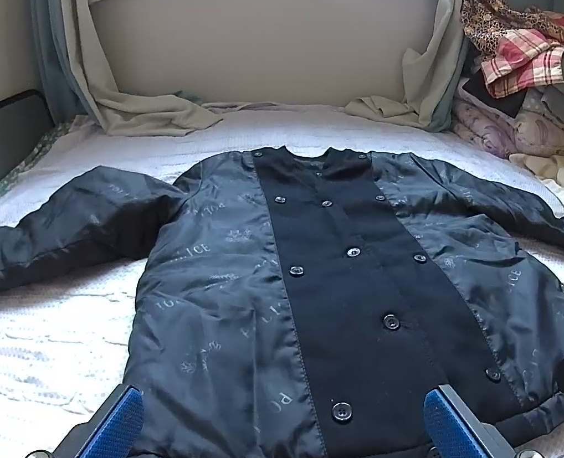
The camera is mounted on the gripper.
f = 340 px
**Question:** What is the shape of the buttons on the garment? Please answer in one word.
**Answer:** Round

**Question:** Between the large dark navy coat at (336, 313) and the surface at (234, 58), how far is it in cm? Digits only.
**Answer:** 100

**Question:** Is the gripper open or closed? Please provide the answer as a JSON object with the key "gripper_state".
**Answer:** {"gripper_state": "open"}

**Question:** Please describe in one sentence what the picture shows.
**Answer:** A dark garment with its sleeves spread out lies on a white textured cover between two blue-padded gripper fingers, with curtains and a pile of folded fabrics in the background.

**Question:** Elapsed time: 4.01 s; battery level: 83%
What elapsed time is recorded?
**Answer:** The recorded elapsed time is 4.01 s.

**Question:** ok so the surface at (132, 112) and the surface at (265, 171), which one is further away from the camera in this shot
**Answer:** surface at (132, 112)

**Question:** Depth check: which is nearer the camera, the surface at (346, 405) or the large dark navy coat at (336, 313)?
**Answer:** surface at (346, 405)

